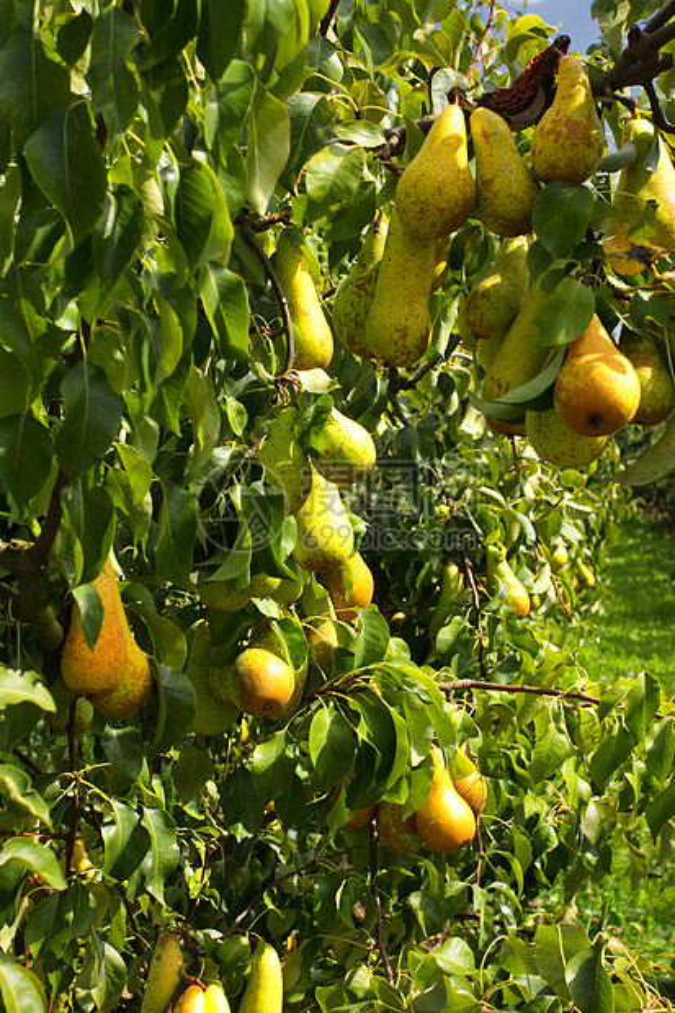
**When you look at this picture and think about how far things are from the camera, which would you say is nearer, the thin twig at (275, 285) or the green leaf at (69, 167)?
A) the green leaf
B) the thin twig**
A)

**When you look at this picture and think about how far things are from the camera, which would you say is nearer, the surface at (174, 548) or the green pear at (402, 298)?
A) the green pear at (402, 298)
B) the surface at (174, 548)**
B)

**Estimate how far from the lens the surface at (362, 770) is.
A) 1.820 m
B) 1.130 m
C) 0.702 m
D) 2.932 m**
B)

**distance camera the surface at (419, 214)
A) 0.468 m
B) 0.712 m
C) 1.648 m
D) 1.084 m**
D)

